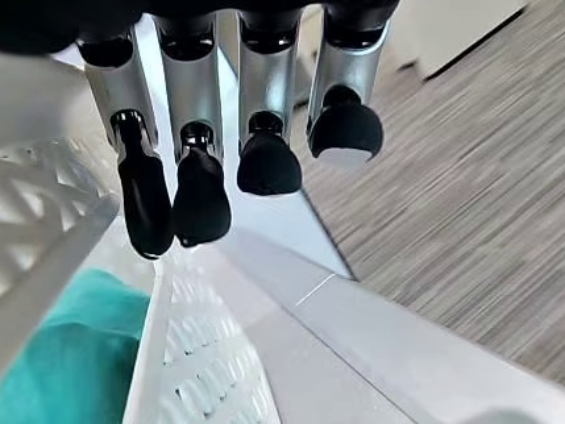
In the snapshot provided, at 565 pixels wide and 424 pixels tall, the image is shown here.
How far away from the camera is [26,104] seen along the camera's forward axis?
158 mm

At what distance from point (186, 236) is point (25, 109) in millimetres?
101

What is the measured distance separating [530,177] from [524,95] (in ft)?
1.63

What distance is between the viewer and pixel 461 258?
4.295 feet

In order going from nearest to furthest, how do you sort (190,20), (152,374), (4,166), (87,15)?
(87,15)
(190,20)
(152,374)
(4,166)

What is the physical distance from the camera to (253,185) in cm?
13.8

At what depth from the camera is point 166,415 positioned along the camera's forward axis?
114mm

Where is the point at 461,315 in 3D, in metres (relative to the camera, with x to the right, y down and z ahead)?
(0.471, 0.278, 1.165)

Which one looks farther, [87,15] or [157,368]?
[157,368]

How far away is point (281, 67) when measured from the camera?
12.8cm

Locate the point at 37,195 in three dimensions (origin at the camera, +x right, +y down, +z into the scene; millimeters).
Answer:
(-70, -5, 112)

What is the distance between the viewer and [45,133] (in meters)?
0.17

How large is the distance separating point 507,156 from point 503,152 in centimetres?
3.1

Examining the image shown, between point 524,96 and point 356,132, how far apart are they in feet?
6.22

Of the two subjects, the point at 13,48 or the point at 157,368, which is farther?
the point at 157,368

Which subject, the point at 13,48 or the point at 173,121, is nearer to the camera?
the point at 13,48

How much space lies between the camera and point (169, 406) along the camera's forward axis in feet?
0.39

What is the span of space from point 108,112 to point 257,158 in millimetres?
48

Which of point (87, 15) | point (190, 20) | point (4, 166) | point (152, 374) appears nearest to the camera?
point (87, 15)

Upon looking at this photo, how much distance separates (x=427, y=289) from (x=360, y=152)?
124.5cm

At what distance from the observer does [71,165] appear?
19.1 centimetres

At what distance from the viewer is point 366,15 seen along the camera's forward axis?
97 millimetres

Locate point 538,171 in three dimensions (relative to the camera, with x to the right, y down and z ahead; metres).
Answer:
(0.789, -0.121, 1.433)
